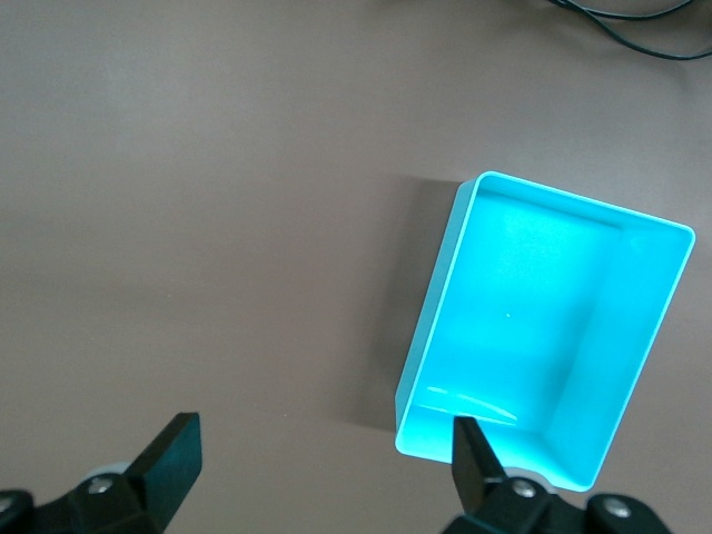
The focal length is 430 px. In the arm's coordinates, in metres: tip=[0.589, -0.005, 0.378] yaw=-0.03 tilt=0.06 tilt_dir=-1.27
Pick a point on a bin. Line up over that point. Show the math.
Bin: pixel (639, 346)
Spot straight below the gripper: (341, 265)
Error right in the image ≈ 0.328 m
Error up in the image ≈ -0.080 m
Image right, in the arm's axes = (cos(yaw), sin(yaw)) = (cos(-0.03), sin(-0.03)) = (1.000, -0.030)
Image up, in the arm's axes = (-sin(yaw), cos(yaw)) = (0.030, 1.000)
Move = error right * image right + error up * image up = 0.328 * (1.000, -0.030) + (-0.080) * (0.030, 1.000) = (0.326, -0.090) m
Goal = tip + move = (0.589, -0.005) + (0.326, -0.090) = (0.915, -0.095) m
Distance to move = sqrt(0.326^2 + (-0.090)^2) = 0.338 m
Already lined up (within 0.02 m)? 0.338 >= 0.02, so no
